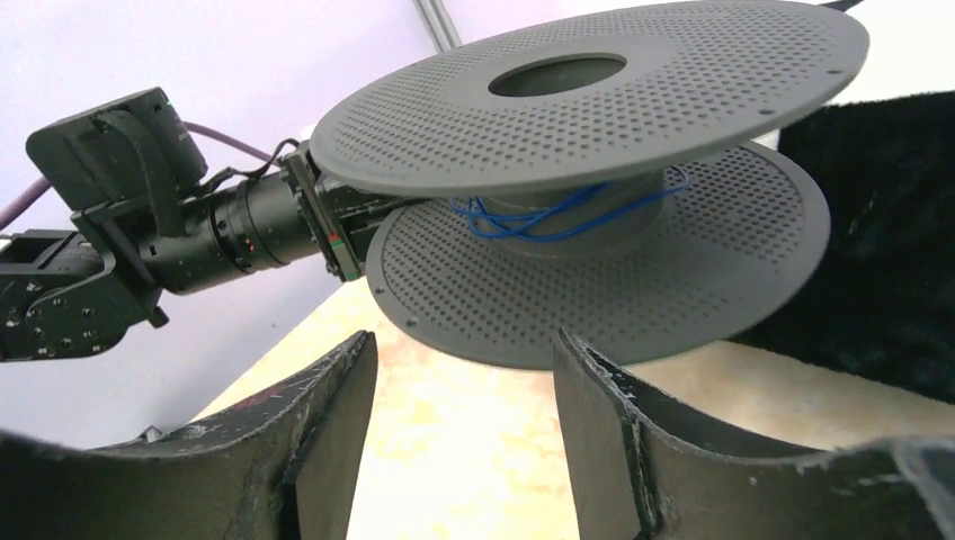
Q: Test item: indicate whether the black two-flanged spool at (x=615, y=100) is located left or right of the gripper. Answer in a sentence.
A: Horizontally, the black two-flanged spool at (x=615, y=100) is offset from the gripper to the right.
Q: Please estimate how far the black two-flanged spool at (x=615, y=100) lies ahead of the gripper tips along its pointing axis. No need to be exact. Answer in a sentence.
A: The black two-flanged spool at (x=615, y=100) lies ahead of the gripper tips, along the gripper axis, by 2 in.
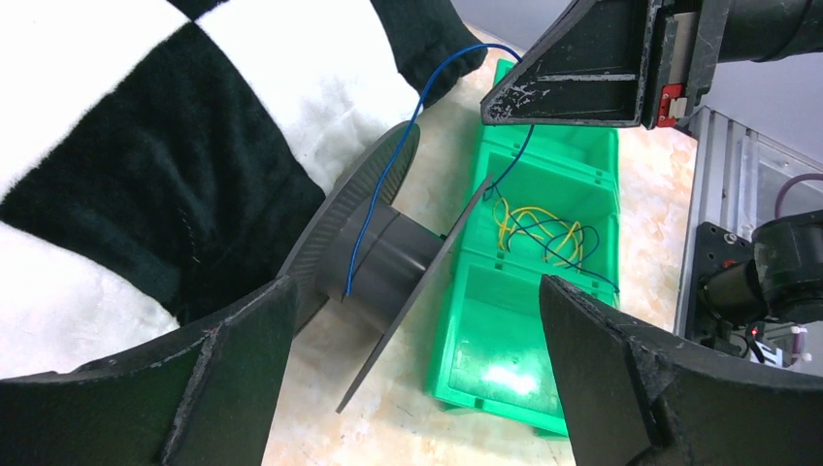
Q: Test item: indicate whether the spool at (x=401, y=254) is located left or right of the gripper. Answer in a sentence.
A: Horizontally, the spool at (x=401, y=254) is offset from the gripper to the left.
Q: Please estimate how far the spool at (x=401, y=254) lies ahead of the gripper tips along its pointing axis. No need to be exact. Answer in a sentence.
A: The spool at (x=401, y=254) lies ahead of the gripper tips, along the gripper axis, by 4 in.
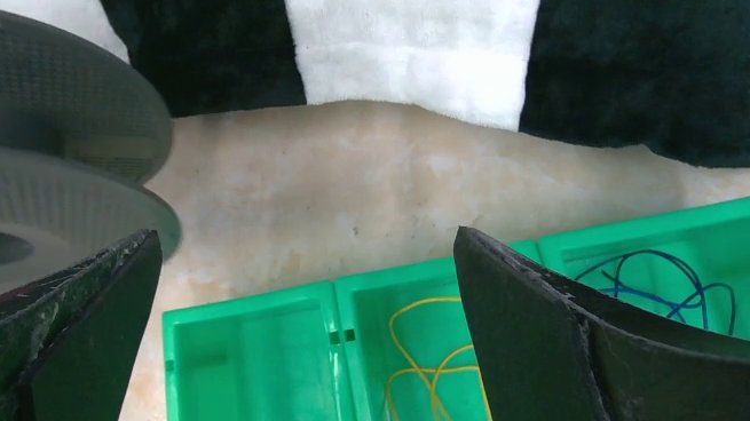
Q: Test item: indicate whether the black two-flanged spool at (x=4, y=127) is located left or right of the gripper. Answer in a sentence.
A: Horizontally, the black two-flanged spool at (x=4, y=127) is offset from the gripper to the left.
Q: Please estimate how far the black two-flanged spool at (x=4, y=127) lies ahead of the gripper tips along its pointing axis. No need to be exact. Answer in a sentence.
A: The black two-flanged spool at (x=4, y=127) lies ahead of the gripper tips, along the gripper axis, by 3 in.
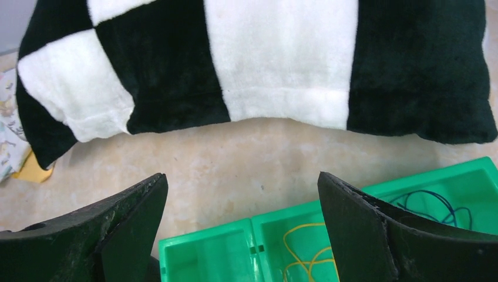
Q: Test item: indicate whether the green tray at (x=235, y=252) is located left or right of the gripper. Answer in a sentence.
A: Horizontally, the green tray at (x=235, y=252) is offset from the gripper to the left.
